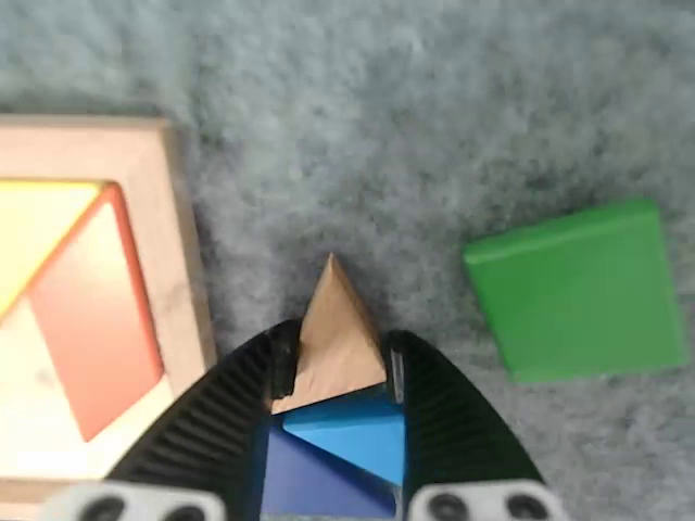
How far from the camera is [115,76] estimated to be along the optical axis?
92 millimetres

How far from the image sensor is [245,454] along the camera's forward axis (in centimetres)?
8.5

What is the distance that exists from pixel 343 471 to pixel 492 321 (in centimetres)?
6.7

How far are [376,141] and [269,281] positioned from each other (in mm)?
41

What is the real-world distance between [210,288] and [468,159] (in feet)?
0.22

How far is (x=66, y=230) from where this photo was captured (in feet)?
0.34

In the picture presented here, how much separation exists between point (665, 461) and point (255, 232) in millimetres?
131

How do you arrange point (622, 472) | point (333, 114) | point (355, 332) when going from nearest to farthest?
point (333, 114), point (355, 332), point (622, 472)

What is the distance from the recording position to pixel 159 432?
8.6cm

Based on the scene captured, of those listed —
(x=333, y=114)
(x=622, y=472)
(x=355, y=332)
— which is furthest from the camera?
(x=622, y=472)

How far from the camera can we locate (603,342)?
0.11m

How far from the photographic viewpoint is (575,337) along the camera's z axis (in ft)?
0.36

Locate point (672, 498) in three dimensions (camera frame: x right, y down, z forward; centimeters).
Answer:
(10.1, 7.4, 14.9)

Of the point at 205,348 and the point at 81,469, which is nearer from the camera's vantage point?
the point at 205,348

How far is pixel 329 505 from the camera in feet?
0.48

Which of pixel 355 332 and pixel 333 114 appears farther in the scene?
pixel 355 332

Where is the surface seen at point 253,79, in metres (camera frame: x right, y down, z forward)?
(-0.016, -0.032, 0.090)

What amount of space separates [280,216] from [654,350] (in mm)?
87

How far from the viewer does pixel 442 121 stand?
0.09 metres

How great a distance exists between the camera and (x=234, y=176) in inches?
3.96

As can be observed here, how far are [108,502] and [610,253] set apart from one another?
0.322 feet

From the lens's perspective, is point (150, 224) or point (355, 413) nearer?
point (150, 224)

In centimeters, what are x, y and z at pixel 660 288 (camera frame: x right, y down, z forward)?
(6.5, 0.7, 10.1)
